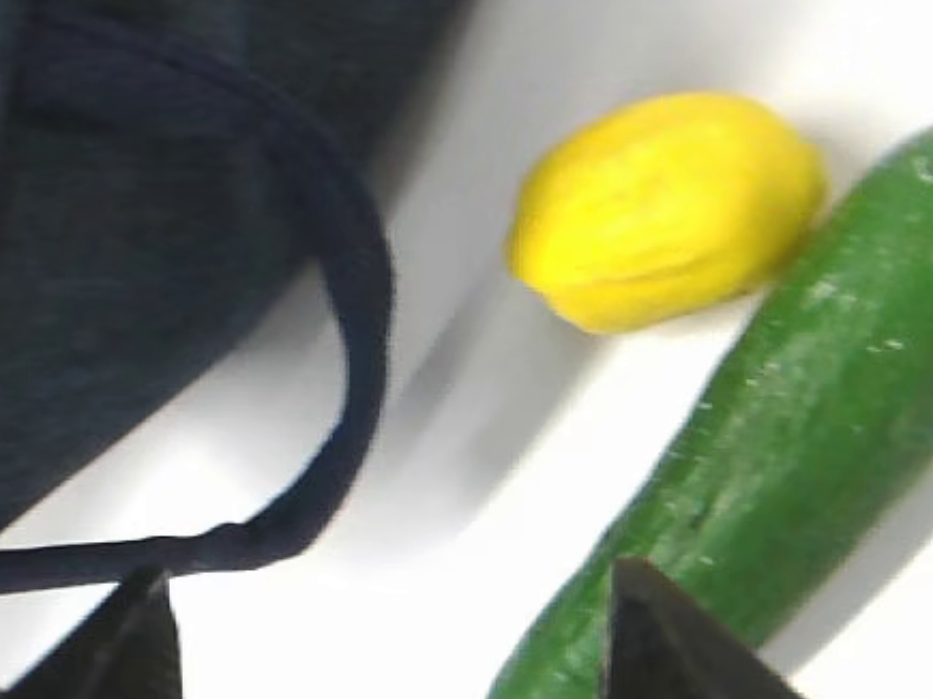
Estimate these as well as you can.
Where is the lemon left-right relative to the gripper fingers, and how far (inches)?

Right: 2.3 in

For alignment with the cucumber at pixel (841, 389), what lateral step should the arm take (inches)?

Right: 3.3 in

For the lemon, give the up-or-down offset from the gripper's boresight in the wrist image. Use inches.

Up: 0.9 in

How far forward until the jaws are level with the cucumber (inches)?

About 2.8 in

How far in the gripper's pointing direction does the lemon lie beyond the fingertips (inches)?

About 4.1 in

